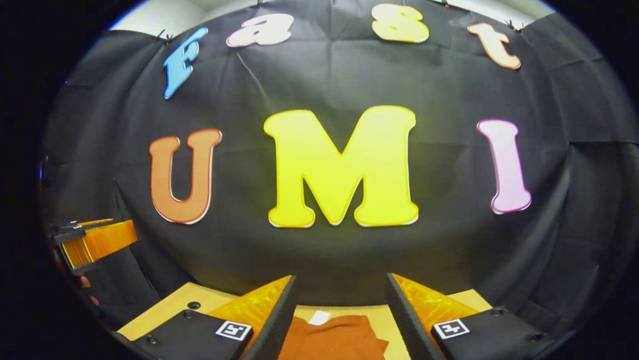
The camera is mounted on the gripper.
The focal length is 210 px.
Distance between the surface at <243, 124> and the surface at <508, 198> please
~40.8 centimeters

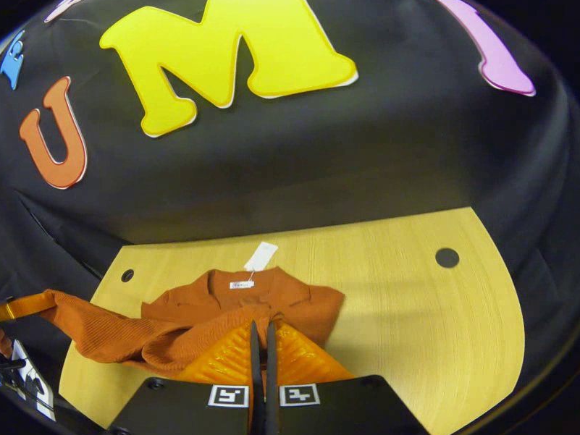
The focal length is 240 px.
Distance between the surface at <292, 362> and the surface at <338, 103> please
~33.5 centimeters

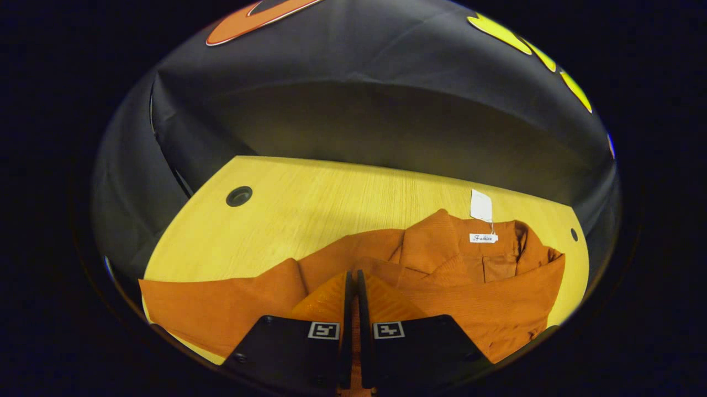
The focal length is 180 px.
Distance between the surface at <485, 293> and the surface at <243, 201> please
~39.6 centimeters

